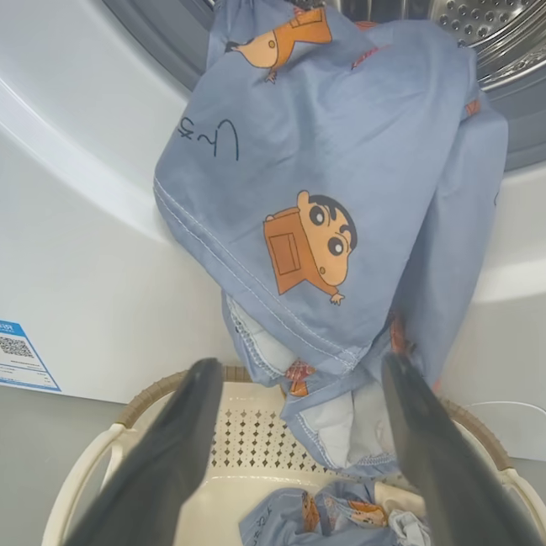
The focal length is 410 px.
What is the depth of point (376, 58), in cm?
18.8
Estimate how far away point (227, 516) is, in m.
0.342
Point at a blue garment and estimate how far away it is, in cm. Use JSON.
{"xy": [326, 183], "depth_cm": 18.8}
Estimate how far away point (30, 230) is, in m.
0.233
